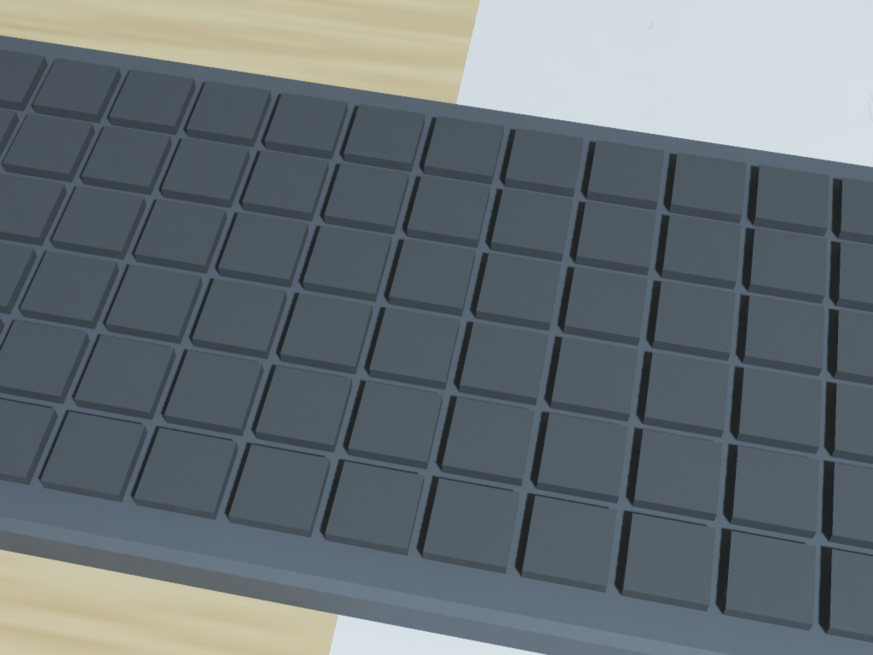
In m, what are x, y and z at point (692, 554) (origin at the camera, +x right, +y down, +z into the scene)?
(0.048, 0.043, 0.249)

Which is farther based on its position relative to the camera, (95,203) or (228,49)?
(228,49)

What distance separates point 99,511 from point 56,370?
3.3 cm

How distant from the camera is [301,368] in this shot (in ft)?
0.904

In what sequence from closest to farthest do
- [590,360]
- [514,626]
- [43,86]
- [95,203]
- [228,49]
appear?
[514,626] → [590,360] → [95,203] → [43,86] → [228,49]

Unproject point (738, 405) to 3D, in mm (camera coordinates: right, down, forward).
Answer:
(62, 16, 272)

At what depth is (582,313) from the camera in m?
0.281

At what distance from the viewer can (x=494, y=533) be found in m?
0.251

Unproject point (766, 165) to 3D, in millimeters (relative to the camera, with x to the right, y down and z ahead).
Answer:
(77, -38, 309)

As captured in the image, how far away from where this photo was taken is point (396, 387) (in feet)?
0.884

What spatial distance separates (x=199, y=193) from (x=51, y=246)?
3.5 cm

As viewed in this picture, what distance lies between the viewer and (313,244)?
294 millimetres

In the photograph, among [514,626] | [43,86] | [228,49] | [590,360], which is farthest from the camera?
[228,49]

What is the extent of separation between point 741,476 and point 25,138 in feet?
0.587

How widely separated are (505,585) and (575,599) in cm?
1.3

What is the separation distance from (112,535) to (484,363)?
82 millimetres

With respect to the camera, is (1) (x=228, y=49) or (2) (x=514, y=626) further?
(1) (x=228, y=49)

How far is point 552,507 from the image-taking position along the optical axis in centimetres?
25.5

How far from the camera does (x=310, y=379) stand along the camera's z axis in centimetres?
27.0

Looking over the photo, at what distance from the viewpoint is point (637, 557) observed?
249 mm

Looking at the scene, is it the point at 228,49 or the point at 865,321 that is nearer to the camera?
the point at 865,321

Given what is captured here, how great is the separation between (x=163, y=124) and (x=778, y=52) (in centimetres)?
16.3

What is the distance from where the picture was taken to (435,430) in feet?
0.871
